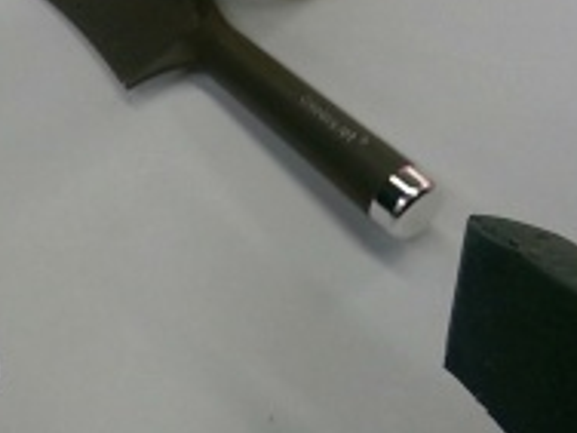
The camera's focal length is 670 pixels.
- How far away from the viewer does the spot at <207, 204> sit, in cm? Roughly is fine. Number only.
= 22
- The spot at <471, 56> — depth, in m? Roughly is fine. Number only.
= 0.24
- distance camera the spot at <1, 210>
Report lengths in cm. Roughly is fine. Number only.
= 22
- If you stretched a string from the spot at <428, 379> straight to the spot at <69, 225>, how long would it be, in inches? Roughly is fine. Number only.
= 5
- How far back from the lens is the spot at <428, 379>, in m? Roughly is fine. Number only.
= 0.18
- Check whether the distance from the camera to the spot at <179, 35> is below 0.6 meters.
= yes
